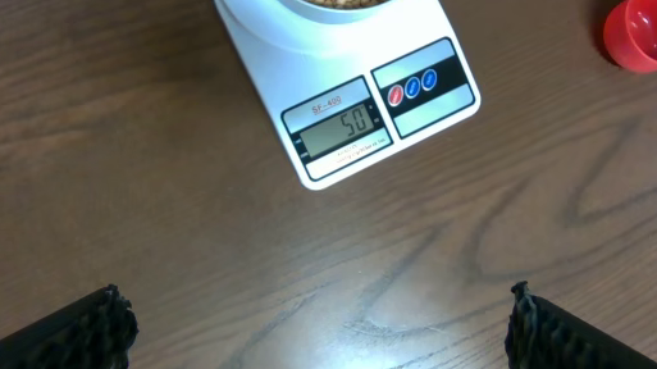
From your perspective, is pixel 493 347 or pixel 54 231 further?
pixel 493 347

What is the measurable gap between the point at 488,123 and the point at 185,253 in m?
0.255

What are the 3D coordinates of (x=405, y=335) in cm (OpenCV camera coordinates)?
(5.8, 11.4, 32.0)

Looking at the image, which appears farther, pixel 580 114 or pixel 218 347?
pixel 580 114

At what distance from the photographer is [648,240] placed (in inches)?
13.67

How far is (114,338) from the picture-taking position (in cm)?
9.5

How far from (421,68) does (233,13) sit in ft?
0.459

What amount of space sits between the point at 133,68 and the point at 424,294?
0.907ft

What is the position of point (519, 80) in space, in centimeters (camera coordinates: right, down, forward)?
(15.7, -8.6, 33.9)

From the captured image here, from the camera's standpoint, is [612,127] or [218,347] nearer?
[218,347]

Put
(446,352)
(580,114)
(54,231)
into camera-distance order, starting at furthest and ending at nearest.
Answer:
1. (580,114)
2. (446,352)
3. (54,231)

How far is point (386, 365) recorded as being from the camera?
31.7 centimetres

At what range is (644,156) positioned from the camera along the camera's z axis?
0.350m

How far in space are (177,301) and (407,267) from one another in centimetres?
17.2

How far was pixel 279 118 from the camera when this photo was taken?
292 millimetres

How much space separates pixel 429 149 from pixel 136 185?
222 millimetres

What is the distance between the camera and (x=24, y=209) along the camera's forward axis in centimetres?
29.0

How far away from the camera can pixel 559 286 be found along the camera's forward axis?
336 millimetres

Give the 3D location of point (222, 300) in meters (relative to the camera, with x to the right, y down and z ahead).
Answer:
(-0.077, 0.084, 0.304)

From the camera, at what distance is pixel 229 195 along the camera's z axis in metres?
0.308

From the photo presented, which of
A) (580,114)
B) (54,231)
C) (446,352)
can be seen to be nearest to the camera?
(54,231)

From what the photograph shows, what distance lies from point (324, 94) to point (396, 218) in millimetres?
109

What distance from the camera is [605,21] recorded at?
350mm
